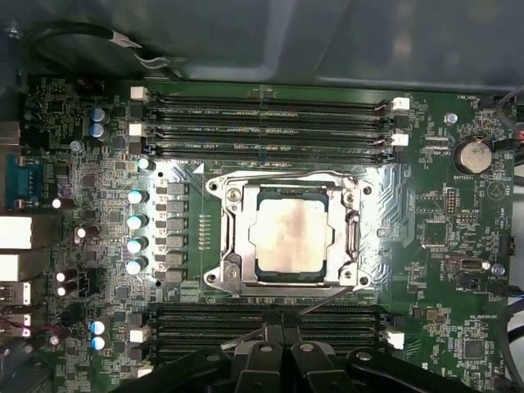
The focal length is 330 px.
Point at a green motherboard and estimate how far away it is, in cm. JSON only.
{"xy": [431, 243], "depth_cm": 20.8}
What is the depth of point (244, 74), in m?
0.194
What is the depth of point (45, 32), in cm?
13.4
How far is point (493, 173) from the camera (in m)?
0.208
